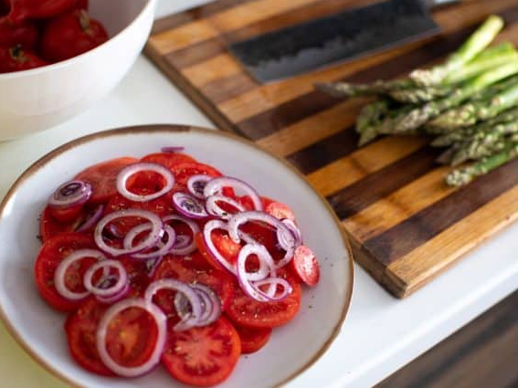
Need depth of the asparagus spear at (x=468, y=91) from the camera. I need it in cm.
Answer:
105.5
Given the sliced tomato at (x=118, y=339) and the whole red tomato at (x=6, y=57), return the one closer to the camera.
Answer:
sliced tomato
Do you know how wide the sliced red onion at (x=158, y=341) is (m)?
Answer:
0.046
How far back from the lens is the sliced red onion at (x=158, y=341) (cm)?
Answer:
77.7
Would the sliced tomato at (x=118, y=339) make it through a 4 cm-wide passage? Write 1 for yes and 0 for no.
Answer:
0
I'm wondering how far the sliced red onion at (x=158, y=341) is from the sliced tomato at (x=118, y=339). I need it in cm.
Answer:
2.6
